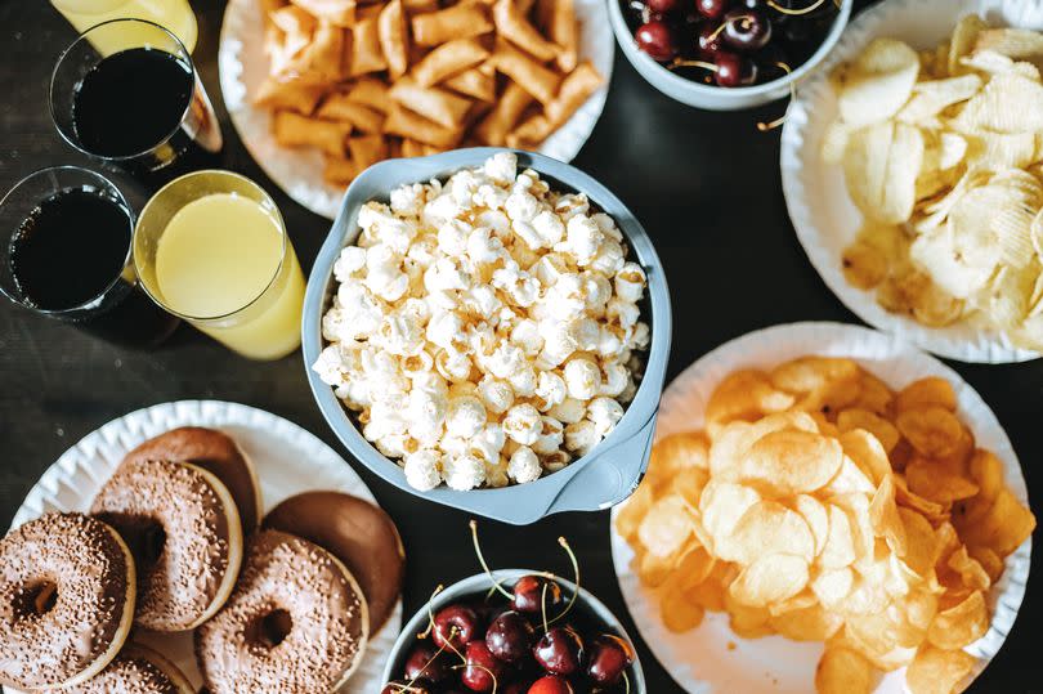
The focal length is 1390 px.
How wide is the glass of dark soda at x=134, y=102, so I know how far to open the claw? A rough figure will do.

7 cm.

Tell me if the glass of orange juice at x=222, y=262 would slide into a 10 cm opening without touching the sides. Yes or no?

Yes.

camera to the chocolate glazed donut at x=174, y=540 distance pls
A rough figure will do.

70 cm.

Along the viewing direction, how far away is the glass of dark soda at x=134, y=102? A rough figure will do.

71 cm.

distance from the glass of orange juice at x=222, y=262 to the chocolate glazed donut at x=174, y=540? A rough figure will do.

14 cm.

What's the overall length of the fried snack stick at x=432, y=103? A rough figure will do.

4 cm.

narrower than 3 cm, the fried snack stick at x=432, y=103? Yes or no?

Yes.

Can you estimate how far the glass of dark soda at x=134, y=102 is from the potato chip at x=789, y=462? A rough figure will do.

38 cm.

